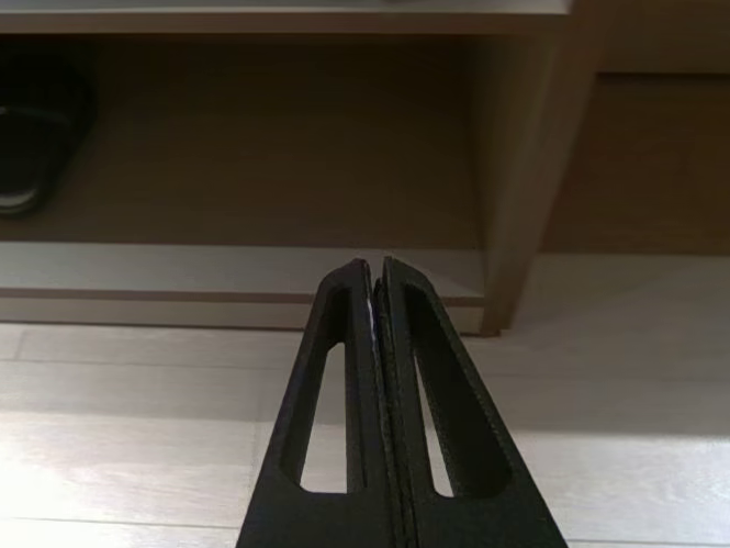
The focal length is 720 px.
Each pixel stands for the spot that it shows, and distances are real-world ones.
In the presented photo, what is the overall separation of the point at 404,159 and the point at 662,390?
0.432 meters

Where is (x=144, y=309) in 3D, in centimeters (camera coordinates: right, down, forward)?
(-27.0, 4.3, 85.3)

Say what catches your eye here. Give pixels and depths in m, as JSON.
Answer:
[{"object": "shoe shelf", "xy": [154, 269], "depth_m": 0.847}]

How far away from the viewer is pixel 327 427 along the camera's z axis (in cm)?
77.5

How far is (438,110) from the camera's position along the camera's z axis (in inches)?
41.22

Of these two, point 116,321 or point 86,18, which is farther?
point 116,321

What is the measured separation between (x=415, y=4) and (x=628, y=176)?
0.612 metres

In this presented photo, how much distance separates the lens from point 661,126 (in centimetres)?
114.8

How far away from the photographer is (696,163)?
110.1 cm

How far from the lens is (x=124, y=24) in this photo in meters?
0.574

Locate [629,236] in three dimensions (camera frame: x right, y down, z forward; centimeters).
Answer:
(35.6, -5.0, 100.5)

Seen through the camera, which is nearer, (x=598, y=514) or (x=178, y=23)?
(x=178, y=23)

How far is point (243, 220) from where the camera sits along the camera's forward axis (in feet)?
2.964

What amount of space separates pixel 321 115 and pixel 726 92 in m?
0.662

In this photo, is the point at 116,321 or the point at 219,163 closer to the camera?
the point at 116,321

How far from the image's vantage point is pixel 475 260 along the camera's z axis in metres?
0.872

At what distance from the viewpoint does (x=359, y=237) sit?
0.891 metres

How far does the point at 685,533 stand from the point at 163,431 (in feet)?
1.878
